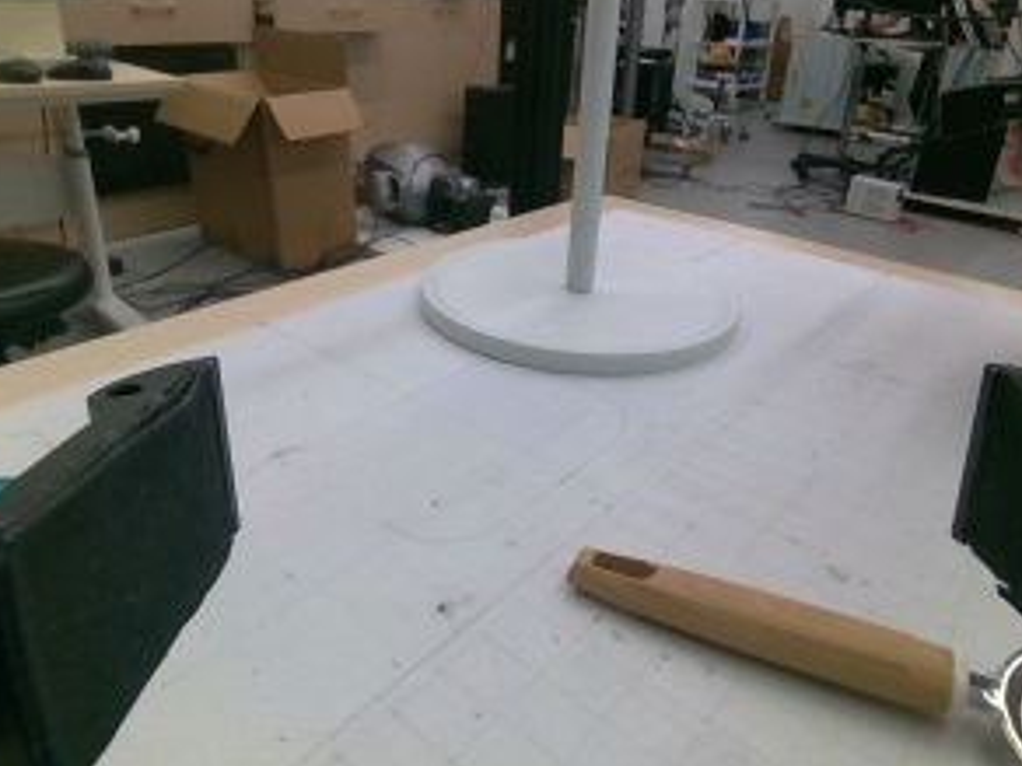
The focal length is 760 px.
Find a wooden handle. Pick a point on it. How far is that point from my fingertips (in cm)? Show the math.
Where the fingertips would meet: at (583, 399), depth ≈ 11.4 cm
Wooden handle: at (771, 627), depth ≈ 23.7 cm
Ahead = object depth − fingertip depth = 23.7 − 11.4 = 12.3 cm
Right of the fingertips ≈ 7.0 cm
Down from the fingertips ≈ 8.0 cm
Total distance = √(ahead² + right² + down²) = √(12.3² + 7.0² + 8.0²) = 16.3 cm
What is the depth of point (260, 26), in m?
2.556
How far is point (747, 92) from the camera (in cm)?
500.1
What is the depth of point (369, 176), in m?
2.569
